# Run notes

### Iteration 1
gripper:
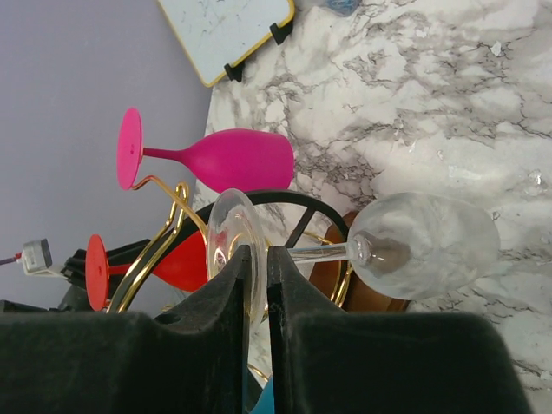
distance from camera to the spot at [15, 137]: 64.5 centimeters
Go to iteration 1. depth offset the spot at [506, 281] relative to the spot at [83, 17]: -34.3 centimeters
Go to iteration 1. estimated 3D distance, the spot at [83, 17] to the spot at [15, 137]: 25.9 centimeters

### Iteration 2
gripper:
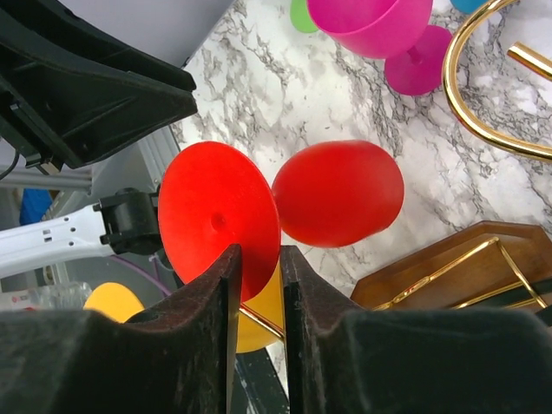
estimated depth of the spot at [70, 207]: 84.6 centimeters
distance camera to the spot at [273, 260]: 13.9 centimeters
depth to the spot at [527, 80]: 31.0 centimeters
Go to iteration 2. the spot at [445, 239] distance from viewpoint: 34.6 centimeters
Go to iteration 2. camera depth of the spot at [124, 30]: 54.1 centimeters
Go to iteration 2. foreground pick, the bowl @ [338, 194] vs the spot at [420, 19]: The bowl @ [338, 194]
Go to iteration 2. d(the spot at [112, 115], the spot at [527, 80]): 35.2 centimeters
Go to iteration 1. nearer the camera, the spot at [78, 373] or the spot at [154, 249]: The spot at [78, 373]
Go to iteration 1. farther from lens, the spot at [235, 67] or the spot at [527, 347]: The spot at [235, 67]
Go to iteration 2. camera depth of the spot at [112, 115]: 20.4 centimeters
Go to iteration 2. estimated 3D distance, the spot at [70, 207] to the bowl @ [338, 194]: 84.6 centimeters
